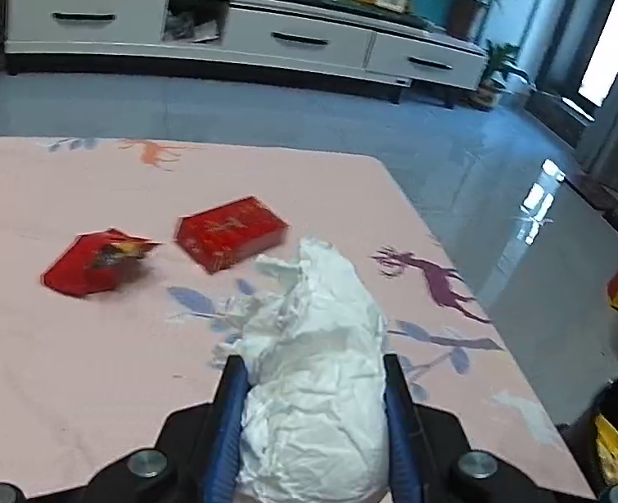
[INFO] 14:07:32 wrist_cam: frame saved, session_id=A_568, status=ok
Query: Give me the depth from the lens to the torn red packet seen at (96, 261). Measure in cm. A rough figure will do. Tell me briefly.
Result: Depth: 36 centimetres.
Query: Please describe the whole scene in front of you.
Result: My gripper is holding a crumpled white wad over a pale pink surface printed with leaves and animals, where two red items are lying. Beyond it are a shiny tiled floor, a long white cabinet with dark handles, and a potted plant near a bright window or doorway.
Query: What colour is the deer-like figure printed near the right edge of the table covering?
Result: Purple
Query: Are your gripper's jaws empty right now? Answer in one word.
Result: No
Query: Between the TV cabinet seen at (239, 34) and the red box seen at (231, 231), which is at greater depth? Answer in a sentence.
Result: The TV cabinet is the more distant one.
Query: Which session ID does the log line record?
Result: A_568
